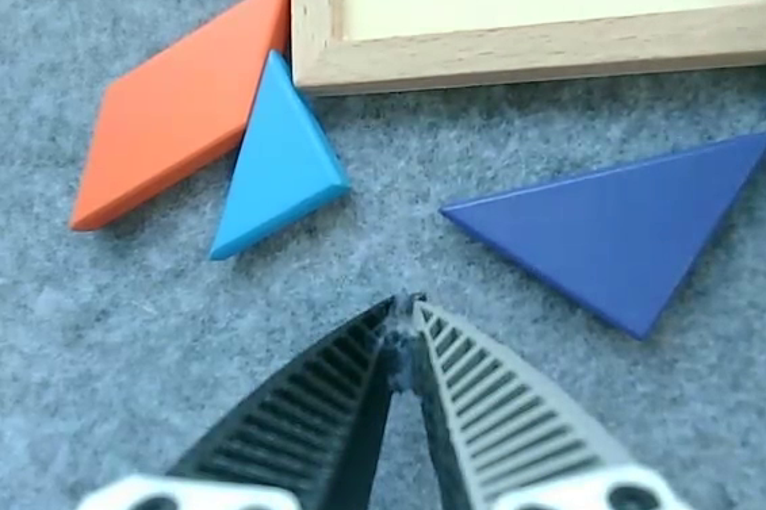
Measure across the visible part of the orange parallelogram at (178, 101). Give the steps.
Physical size ~ 2.7 cm
Edge pixels: (152, 59), (215, 158)
Apparent size = sqrt((215 - 152)**2 + (158 - 59)**2) = 117 px
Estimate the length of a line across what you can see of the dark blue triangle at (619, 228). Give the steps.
Physical size ~ 3.3 cm
Edge pixels: (605, 169), (645, 337)
Apparent size = sqrt((645 - 605)**2 + (337 - 169)**2) = 173 px
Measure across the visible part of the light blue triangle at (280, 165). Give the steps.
Physical size ~ 2.5 cm
Edge pixels: (240, 154), (348, 185)
Apparent size = sqrt((348 - 240)**2 + (185 - 154)**2) = 112 px
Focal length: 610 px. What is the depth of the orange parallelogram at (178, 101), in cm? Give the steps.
Distance from the camera = focal length * physical size / apparent size = 610 * 2.7 / 117 = 14.1 cm
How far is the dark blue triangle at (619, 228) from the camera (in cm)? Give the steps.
Distance from the camera = focal length * physical size / apparent size = 610 * 3.3 / 173 = 11.6 cm
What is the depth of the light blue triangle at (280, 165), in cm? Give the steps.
Distance from the camera = focal length * physical size / apparent size = 610 * 2.5 / 112 = 13.6 cm
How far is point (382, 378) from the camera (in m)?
0.11
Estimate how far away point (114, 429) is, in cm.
14.5
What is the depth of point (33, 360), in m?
0.15
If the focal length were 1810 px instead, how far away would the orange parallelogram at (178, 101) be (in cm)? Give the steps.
Distance from the camera = focal length * physical size / apparent size = 1810 * 2.7 / 117 = 41.8 cm
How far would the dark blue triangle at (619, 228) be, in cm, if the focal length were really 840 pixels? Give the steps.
Distance from the camera = focal length * physical size / apparent size = 840 * 3.3 / 173 = 16.0 cm
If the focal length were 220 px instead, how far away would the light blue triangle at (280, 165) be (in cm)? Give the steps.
Distance from the camera = focal length * physical size / apparent size = 220 * 2.5 / 112 = 4.9 cm
